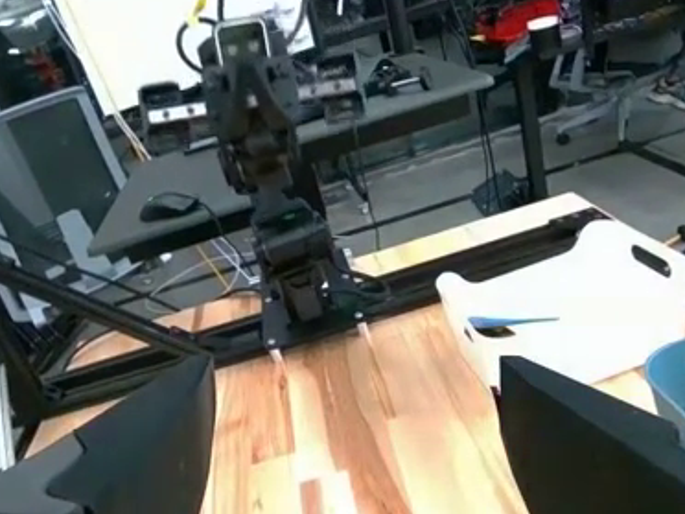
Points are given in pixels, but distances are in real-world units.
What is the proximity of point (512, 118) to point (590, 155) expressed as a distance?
661 mm

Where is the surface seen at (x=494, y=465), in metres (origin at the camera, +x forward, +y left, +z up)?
(0.483, -0.121, -0.167)

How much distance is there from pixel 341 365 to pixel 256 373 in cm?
10.4

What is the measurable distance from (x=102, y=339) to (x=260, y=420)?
0.34m

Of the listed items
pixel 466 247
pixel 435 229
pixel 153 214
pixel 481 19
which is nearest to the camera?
pixel 466 247

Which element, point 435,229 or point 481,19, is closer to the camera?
point 481,19

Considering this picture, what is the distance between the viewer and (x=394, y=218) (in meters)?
3.09

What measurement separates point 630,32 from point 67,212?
2038 mm

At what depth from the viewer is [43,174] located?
1866mm

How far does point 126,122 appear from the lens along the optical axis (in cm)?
306.3

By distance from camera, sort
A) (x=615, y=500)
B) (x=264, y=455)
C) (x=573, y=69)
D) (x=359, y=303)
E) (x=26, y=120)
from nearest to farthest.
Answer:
(x=615, y=500) → (x=264, y=455) → (x=359, y=303) → (x=26, y=120) → (x=573, y=69)

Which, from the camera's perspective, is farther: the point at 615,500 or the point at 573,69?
the point at 573,69

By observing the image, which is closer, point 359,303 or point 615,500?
point 615,500

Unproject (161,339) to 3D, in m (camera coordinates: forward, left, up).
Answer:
(0.694, 0.215, -0.098)

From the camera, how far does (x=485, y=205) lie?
2.90 metres

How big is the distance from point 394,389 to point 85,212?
167.1cm

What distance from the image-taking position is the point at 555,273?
2.049 feet

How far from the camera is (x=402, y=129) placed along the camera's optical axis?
3.496 ft

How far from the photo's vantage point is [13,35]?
10.627 feet

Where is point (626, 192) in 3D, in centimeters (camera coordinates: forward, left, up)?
(269.2, -123.9, 28.0)

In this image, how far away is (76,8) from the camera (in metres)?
2.89

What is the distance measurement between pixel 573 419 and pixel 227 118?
0.43 metres

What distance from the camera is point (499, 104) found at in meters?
3.63
